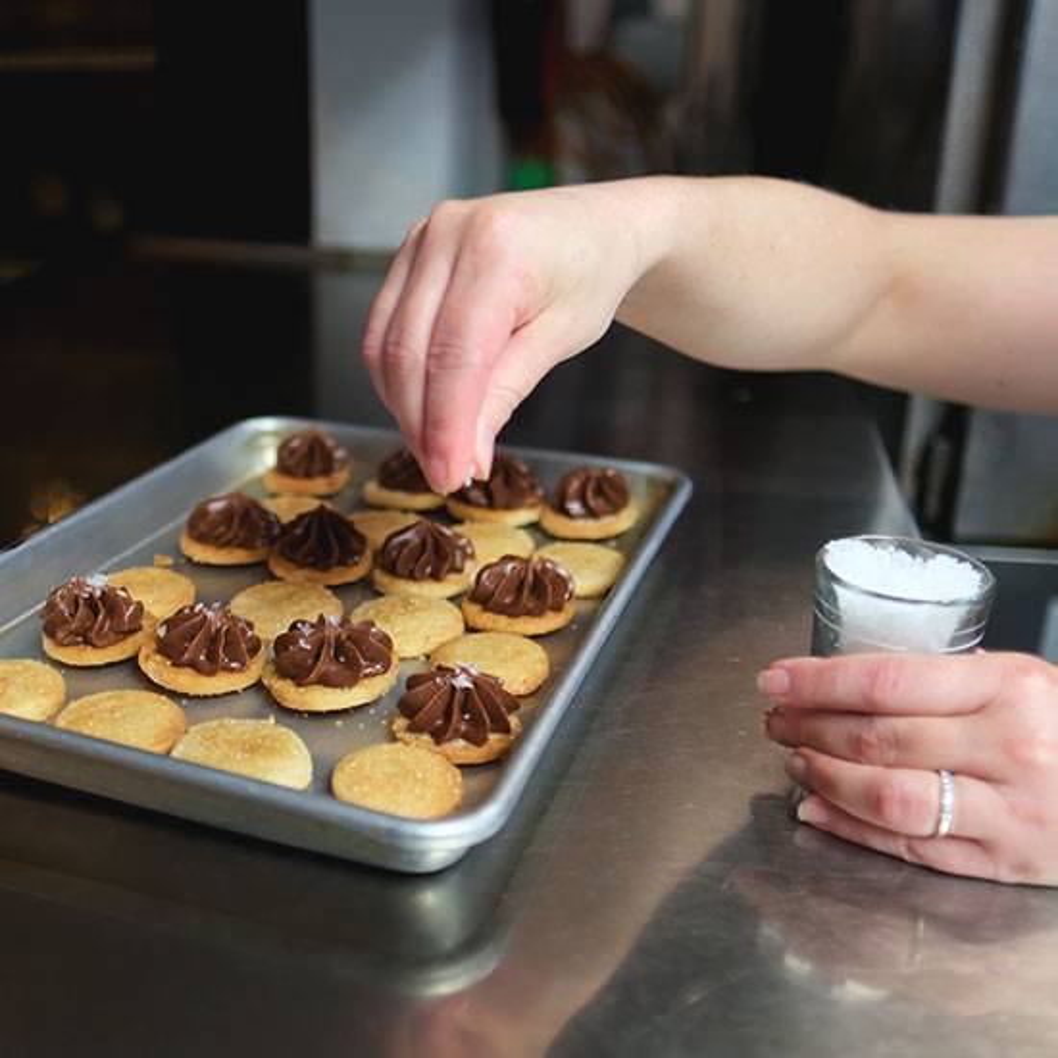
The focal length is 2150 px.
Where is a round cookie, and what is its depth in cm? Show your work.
Location: (249, 751)
Edge pixels: (183, 737), (310, 762)
Apparent size = √((310 − 183)² + (762 − 737)²) = 129 px
Physical size ≈ 4.3 cm
Depth = focal length × physical size ÷ apparent size = 2150 × 4.3 ÷ 129 = 71.7 cm
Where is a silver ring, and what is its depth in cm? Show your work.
Location: (945, 805)
Edge pixels: (943, 835), (949, 772)
Apparent size = √((949 − 943)² + (835 − 772)²) = 63 px
Physical size ≈ 2.0 cm
Depth = focal length × physical size ÷ apparent size = 2150 × 2.0 ÷ 63 = 68.3 cm
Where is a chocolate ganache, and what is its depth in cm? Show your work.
Location: (333, 653)
Edge pixels: (276, 654), (391, 649)
Apparent size = √((391 − 276)² + (654 − 649)²) = 115 px
Physical size ≈ 4.1 cm
Depth = focal length × physical size ÷ apparent size = 2150 × 4.1 ÷ 115 = 76.7 cm
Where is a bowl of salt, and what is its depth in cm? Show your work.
Location: (899, 597)
Edge pixels: (816, 597), (991, 599)
Apparent size = √((991 − 816)² + (599 − 597)²) = 175 px
Physical size ≈ 5.7 cm
Depth = focal length × physical size ÷ apparent size = 2150 × 5.7 ÷ 175 = 70.0 cm
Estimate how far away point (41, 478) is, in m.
1.01
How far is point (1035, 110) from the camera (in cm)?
99.0
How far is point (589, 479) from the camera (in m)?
0.94
